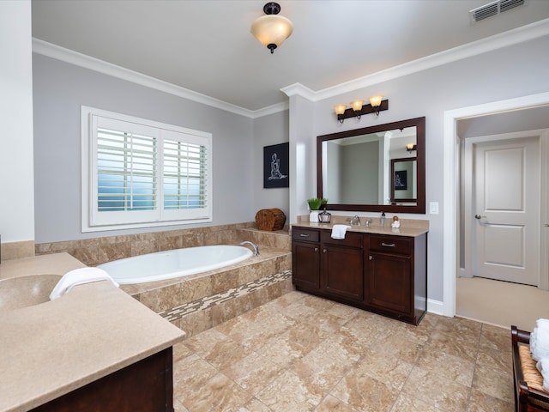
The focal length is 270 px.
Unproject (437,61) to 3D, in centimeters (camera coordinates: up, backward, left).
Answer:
(146, -274, -166)

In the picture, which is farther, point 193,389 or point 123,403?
point 193,389

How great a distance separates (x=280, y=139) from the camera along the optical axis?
4.16m

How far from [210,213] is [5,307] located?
2710mm

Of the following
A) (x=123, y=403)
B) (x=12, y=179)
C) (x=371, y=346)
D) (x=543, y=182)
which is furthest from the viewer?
(x=543, y=182)

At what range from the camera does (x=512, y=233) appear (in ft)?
12.4

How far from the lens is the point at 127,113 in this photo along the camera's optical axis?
120 inches

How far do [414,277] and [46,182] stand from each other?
3.57 meters

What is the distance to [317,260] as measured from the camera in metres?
3.18

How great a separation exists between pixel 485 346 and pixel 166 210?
347cm

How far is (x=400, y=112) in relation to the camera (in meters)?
3.04

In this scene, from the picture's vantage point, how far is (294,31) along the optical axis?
7.58ft

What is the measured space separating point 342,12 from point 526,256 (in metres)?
3.93

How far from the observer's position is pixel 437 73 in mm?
2779

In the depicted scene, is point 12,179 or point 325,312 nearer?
point 12,179

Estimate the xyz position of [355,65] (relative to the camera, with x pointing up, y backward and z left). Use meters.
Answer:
(1.52, -2.94, -0.88)

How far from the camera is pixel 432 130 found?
2820 mm

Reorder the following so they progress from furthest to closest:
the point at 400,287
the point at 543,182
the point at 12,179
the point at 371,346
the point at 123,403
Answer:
the point at 543,182 → the point at 400,287 → the point at 371,346 → the point at 12,179 → the point at 123,403

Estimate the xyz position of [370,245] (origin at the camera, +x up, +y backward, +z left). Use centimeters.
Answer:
(-40, -275, -97)

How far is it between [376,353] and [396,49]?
2.72m

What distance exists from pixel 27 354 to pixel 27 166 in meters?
1.44

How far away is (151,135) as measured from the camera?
3.25m
